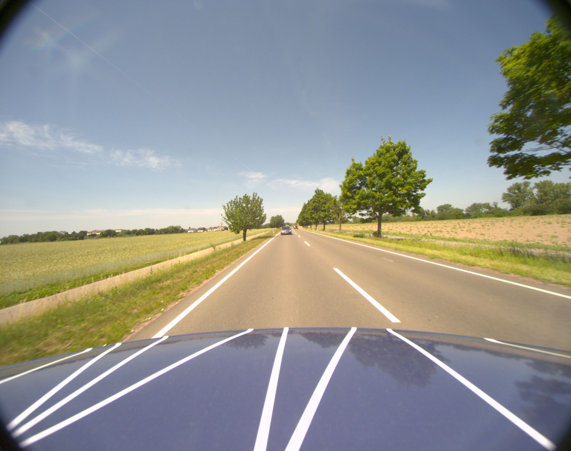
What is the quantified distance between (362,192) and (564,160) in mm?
13139

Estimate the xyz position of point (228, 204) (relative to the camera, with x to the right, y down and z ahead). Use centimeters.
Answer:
(-743, -301, 2563)

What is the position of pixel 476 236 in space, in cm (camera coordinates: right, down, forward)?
(2244, 104, 2372)

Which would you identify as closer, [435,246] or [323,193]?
[435,246]

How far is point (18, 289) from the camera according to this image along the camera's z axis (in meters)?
9.58

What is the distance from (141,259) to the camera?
17498 mm

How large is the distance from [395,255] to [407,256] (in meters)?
0.51

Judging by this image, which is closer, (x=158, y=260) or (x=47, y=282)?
(x=47, y=282)

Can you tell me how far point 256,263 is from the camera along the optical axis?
8910 mm

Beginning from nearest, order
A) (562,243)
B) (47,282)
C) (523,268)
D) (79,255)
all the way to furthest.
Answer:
(523,268) → (47,282) → (562,243) → (79,255)

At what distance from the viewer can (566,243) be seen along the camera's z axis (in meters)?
15.3

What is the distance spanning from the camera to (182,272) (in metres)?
8.28

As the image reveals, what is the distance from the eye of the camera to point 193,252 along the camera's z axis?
80.4 feet

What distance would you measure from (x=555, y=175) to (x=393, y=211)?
11.2 m

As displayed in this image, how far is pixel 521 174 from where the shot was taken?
7.27 m

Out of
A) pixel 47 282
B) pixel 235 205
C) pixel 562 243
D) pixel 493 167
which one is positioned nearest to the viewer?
pixel 493 167

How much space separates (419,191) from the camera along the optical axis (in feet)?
56.3

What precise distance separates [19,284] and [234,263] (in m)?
10.7

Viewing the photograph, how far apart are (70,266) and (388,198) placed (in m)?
24.4

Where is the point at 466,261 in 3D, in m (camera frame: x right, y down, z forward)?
(7.16, 1.32, 7.98)

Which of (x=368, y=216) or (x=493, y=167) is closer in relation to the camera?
(x=493, y=167)

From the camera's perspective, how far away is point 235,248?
650 inches

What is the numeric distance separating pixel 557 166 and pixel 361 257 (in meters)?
6.70
